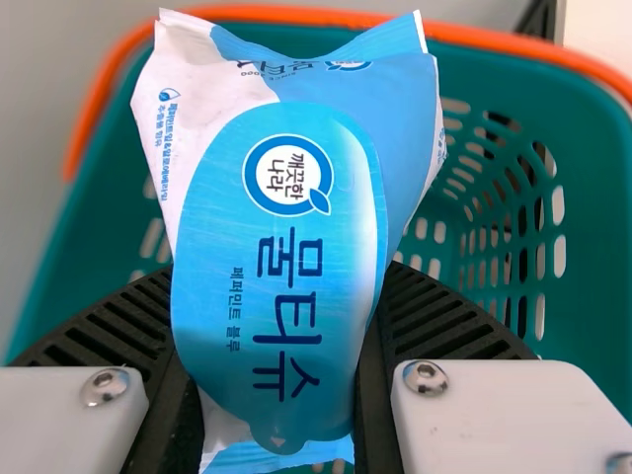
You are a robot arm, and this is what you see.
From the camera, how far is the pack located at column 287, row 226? 8.1 cm
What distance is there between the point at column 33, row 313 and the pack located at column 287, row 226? 15.7 cm
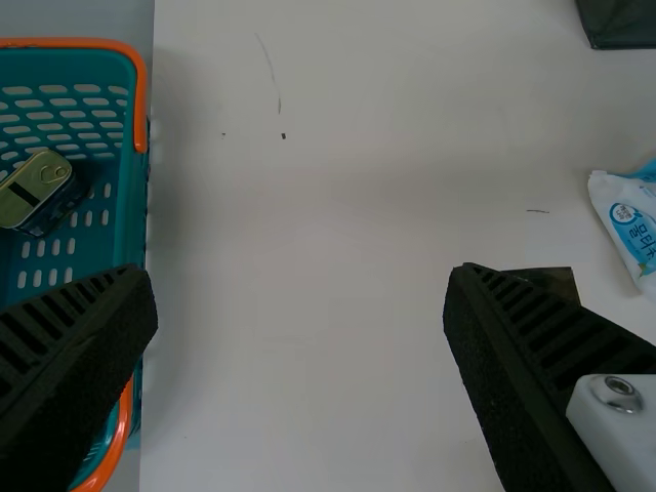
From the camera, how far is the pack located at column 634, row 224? 36.1 cm
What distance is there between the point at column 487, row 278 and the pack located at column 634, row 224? 35.1 cm
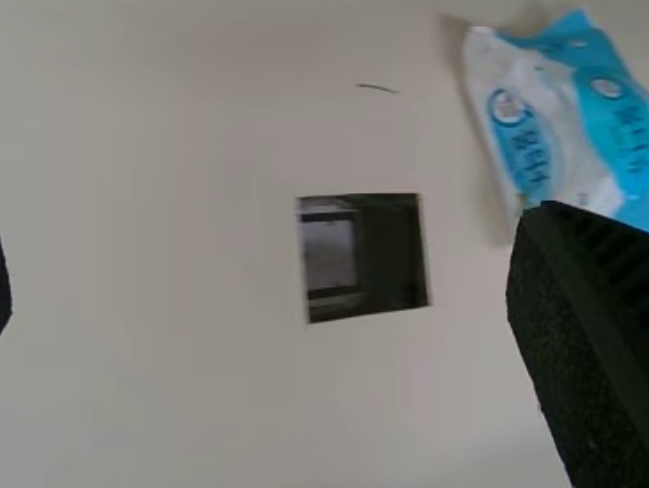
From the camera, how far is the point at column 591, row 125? 34.5 cm
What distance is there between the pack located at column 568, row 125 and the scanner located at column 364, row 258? 12.4 cm
